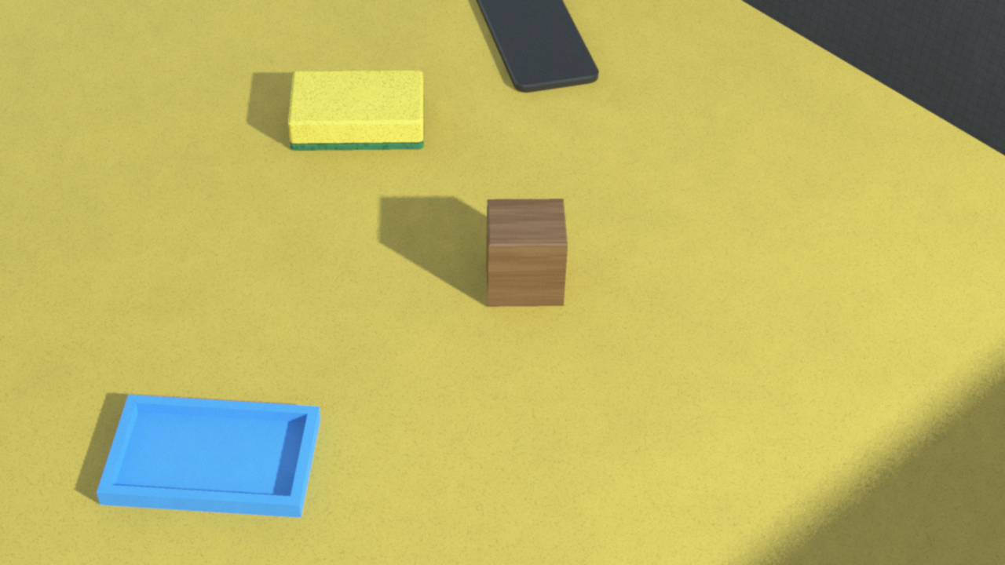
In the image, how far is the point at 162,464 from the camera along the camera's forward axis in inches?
34.46

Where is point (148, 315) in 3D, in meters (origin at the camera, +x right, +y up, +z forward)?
(-0.233, -0.021, 0.967)

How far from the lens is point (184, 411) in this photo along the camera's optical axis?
2.955ft

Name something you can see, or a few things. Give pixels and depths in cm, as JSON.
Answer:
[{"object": "tray", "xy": [211, 456], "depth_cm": 88.1}, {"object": "sponge", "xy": [356, 111], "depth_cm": 108.1}]

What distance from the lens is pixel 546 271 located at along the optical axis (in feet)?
3.13

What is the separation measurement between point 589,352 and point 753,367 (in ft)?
0.35

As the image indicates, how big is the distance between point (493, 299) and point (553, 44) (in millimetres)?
291

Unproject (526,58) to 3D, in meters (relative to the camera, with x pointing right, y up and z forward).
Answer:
(0.019, 0.177, 1.163)

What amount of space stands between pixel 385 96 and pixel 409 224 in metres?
0.12

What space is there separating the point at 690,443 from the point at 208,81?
49.6 centimetres

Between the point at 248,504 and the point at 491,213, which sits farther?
the point at 491,213

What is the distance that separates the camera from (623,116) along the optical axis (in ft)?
3.69

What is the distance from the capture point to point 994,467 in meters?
0.89

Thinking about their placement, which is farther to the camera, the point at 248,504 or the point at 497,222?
the point at 497,222

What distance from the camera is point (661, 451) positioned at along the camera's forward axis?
894mm

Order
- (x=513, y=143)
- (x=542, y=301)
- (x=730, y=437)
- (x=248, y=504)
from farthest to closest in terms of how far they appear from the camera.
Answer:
(x=513, y=143)
(x=542, y=301)
(x=730, y=437)
(x=248, y=504)

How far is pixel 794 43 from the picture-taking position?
3.929ft

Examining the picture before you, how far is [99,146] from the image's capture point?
3.572 feet
